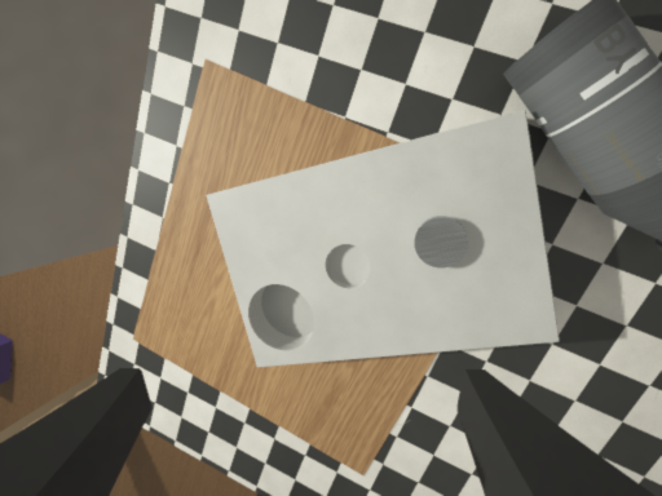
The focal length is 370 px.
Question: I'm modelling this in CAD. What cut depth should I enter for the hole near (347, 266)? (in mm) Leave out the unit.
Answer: 8

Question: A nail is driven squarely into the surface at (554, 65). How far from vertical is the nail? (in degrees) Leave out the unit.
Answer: 31

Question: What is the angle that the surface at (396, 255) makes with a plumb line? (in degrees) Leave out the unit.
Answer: 90

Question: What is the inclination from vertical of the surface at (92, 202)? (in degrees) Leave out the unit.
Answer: 0

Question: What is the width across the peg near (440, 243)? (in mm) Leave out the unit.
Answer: 31

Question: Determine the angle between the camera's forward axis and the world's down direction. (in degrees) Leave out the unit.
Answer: 21

